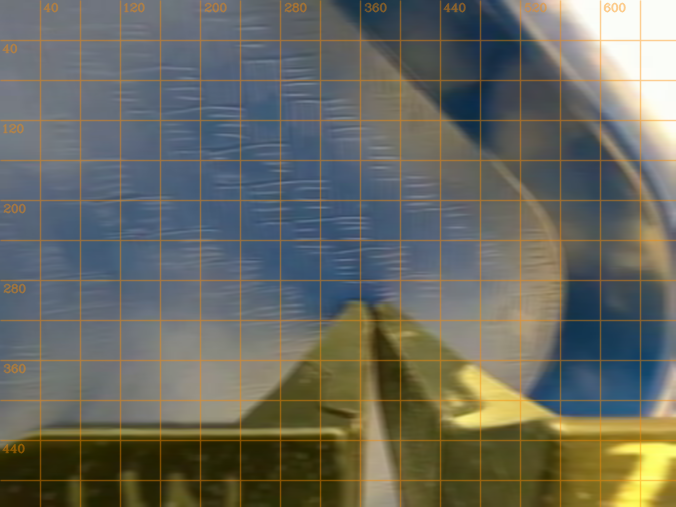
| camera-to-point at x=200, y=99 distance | 98 mm |
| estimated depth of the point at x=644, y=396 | 131 mm |
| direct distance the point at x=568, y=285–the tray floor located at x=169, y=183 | 107 mm |
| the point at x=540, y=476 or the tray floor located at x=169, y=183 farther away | The tray floor located at x=169, y=183 |
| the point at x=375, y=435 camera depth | 118 mm |
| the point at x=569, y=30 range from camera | 100 mm |
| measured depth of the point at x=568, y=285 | 125 mm |
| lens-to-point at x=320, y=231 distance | 111 mm |
